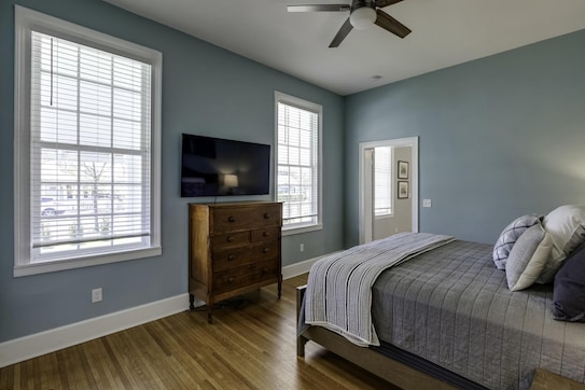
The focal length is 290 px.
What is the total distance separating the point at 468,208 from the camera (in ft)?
12.2

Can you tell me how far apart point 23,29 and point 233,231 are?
2.31 metres

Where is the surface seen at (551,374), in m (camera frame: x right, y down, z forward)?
(1.12, 0.77, 1.19)

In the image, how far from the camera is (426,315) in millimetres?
1601

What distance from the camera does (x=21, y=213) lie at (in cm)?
233

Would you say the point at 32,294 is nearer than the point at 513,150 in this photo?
Yes

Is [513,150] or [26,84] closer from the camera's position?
[26,84]

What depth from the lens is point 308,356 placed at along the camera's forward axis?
230 centimetres

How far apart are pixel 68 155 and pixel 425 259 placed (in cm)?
306

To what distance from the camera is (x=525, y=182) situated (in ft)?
10.7

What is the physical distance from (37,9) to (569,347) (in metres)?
4.01

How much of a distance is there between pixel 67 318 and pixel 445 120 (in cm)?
472

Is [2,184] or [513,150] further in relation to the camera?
[513,150]

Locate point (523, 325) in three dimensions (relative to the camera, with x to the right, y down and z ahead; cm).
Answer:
(109, 61, 131)

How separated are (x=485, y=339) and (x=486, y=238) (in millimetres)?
2658

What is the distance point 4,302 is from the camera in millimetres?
2302

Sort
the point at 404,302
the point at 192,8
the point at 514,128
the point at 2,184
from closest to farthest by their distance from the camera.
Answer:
the point at 404,302 → the point at 2,184 → the point at 192,8 → the point at 514,128

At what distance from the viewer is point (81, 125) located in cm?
258

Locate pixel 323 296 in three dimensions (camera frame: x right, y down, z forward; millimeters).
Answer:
(234, 734, 2094)

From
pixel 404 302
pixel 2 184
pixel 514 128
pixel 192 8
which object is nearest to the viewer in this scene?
pixel 404 302

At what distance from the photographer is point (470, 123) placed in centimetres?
367

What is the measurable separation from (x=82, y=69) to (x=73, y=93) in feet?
0.76

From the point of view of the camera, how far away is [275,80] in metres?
4.09
